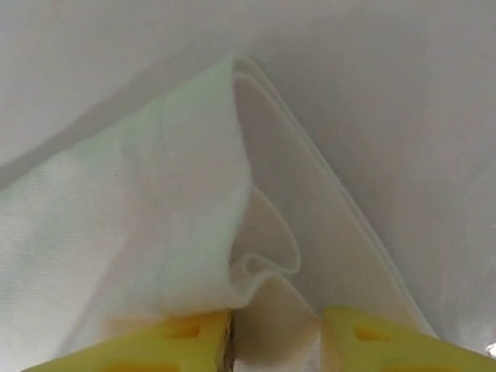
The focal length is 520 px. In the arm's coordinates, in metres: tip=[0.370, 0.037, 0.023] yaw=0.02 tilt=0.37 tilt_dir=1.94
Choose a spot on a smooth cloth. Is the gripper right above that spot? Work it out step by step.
Smooth cloth: pixel (202, 204)
Going straight down, the gripper lands at: (278, 330)
Gap right in the image ~ -0.015 m
Gap up in the image ~ 0.023 m
Image right, in the arm's axes = (cos(yaw), sin(yaw)) = (cos(0.02), sin(0.02)) = (1.000, 0.020)
Image up, in the arm's axes = (-sin(yaw), cos(yaw)) = (-0.020, 1.000)
Move = gap right * image right + gap up * image up = -0.015 * (1.000, 0.020) + 0.023 * (-0.020, 1.000) = (-0.015, 0.023) m
New position = tip + move = (0.370, 0.037) + (-0.015, 0.023) = (0.355, 0.060) m
Distance to move = sqrt((-0.015)**2 + 0.023**2) = 0.027 m
Lined up (within 0.02 m)? 0.027 >= 0.02, so no
